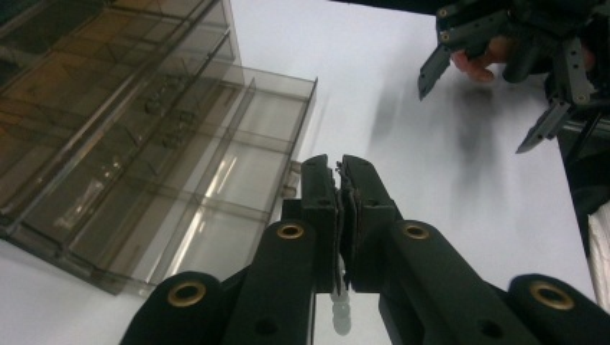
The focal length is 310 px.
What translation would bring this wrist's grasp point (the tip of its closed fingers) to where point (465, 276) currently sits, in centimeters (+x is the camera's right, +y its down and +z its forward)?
(2.1, 1.2, -5.5)

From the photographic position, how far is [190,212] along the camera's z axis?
25.6 cm

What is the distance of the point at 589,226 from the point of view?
0.298m

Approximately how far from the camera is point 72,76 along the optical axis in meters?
0.259

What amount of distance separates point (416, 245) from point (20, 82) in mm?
309

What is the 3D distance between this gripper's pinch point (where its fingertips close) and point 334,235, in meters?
0.035

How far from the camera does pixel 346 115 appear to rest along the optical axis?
0.322m

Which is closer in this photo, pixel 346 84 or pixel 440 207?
pixel 440 207

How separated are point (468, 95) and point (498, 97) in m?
0.033

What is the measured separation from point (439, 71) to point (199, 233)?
0.771 ft

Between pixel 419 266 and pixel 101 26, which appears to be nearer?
pixel 419 266

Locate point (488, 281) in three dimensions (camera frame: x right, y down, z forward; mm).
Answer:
(136, 80, 230)

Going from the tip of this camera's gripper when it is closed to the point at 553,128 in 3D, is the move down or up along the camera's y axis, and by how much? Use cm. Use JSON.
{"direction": "up", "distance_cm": 3.8}

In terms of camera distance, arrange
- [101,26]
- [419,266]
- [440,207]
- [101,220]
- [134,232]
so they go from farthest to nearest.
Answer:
[101,26] > [440,207] > [134,232] > [101,220] > [419,266]

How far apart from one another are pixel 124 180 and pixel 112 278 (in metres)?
0.069

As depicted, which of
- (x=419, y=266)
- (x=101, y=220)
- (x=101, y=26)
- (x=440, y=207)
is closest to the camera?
(x=419, y=266)

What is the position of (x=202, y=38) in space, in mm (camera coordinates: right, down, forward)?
(-82, -108, 249)

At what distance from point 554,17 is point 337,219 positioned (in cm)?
25.3

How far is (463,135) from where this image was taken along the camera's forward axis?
311 mm

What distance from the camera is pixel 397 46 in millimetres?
390

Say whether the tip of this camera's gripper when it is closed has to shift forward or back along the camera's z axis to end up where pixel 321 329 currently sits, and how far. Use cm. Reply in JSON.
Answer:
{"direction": "forward", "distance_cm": 9.6}

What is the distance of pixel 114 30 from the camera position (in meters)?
0.289

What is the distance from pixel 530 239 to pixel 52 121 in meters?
0.362

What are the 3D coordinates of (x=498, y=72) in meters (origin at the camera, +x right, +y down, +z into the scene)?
(0.230, -0.119, 0.368)

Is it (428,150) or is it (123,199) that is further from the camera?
(428,150)

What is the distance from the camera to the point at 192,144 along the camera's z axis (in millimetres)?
295

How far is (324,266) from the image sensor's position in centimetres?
8.2
